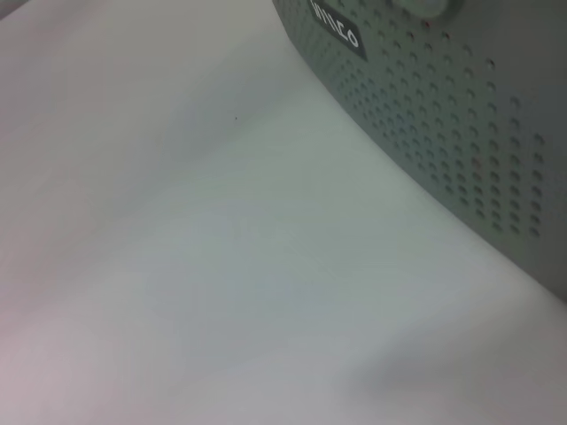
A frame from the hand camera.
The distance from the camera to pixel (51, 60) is 0.54 m.
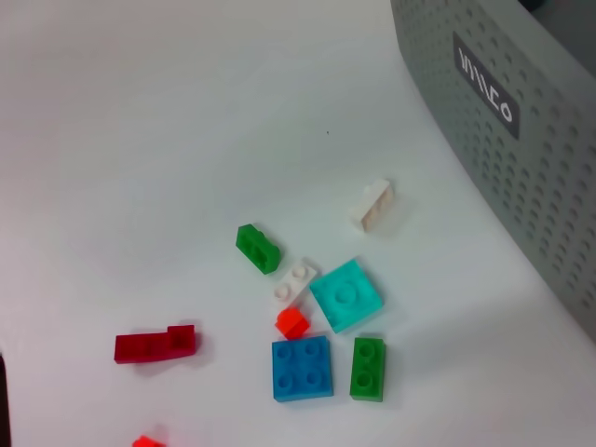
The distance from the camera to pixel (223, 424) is 0.31 m.
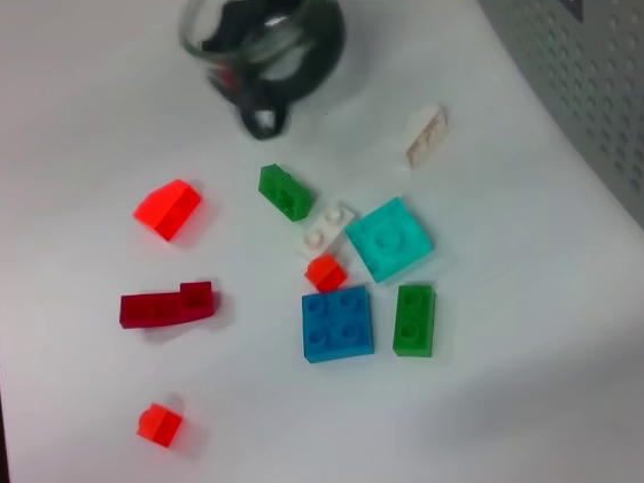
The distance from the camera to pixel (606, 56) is 0.24 m.
